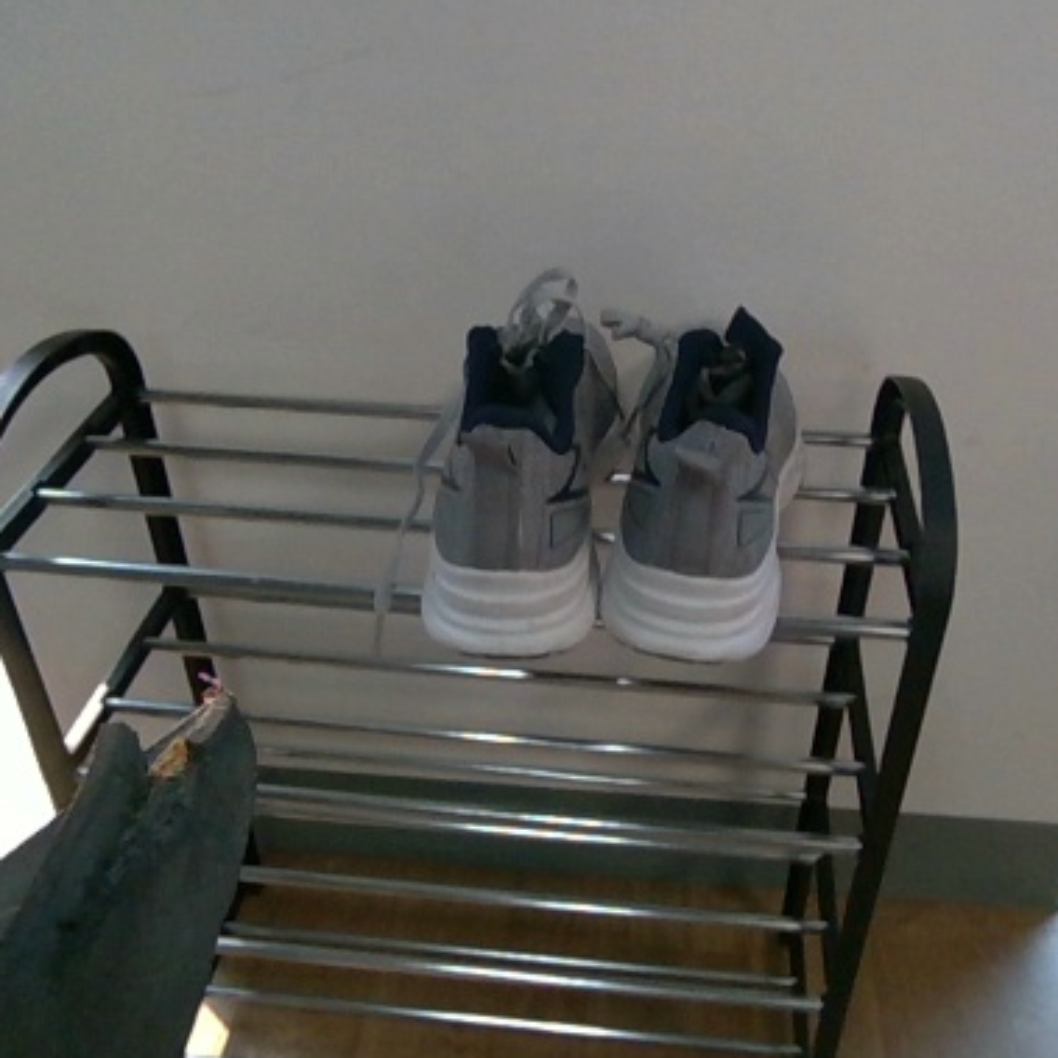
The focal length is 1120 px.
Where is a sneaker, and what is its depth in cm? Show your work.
Pixel: (693, 584)
Edge pixels: (700, 660), (704, 328)
Apparent size = sqrt((704 - 700)**2 + (660 - 328)**2) = 332 px
Actual size ~ 15.2 cm
Depth = focal length * actual size / apparent size = 1120 * 15.2 / 332 = 51.3 cm
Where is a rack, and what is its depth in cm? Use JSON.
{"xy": [780, 749], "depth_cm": 87.7}
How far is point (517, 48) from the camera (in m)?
0.576
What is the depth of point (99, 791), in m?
0.080
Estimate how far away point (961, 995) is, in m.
0.907
